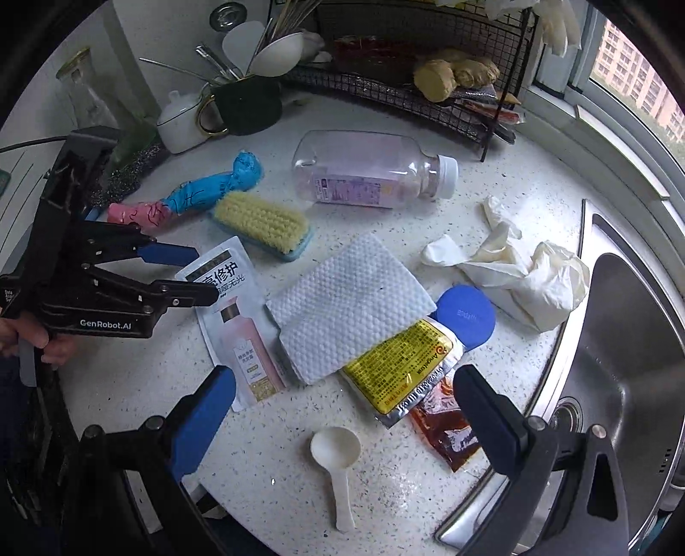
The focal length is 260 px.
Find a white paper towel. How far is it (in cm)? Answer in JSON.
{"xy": [360, 298], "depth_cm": 17.2}
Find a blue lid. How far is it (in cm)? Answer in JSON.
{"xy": [465, 309], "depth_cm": 15.4}
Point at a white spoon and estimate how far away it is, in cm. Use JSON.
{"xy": [336, 446], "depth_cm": 13.8}
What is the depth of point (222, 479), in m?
0.132
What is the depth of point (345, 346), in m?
0.157
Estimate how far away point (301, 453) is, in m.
0.140
